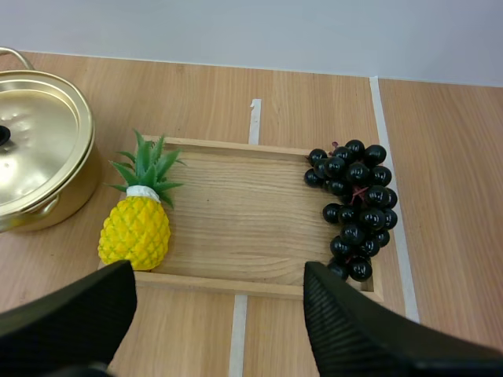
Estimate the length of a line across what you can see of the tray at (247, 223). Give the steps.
Physical size: about 15.9 cm
Edges: (233, 293), (246, 145)
Size in the image = sqrt((246 - 233)^2 + (293 - 145)^2) = 149 px
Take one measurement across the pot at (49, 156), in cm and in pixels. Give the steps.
Physical size: about 15.6 cm
Edges: (50, 74), (50, 225)
Size in the image = 225 - 74 = 151 px
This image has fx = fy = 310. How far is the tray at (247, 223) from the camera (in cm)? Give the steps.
Distance = focal length * physical size / size in the image = 310 * 15.9 / 149 = 33.1 cm
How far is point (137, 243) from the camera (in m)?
0.249
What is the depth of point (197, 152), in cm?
35.6
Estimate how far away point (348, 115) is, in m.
0.401
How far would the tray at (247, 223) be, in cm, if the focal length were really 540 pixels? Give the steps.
Distance = focal length * physical size / size in the image = 540 * 15.9 / 149 = 57.6 cm
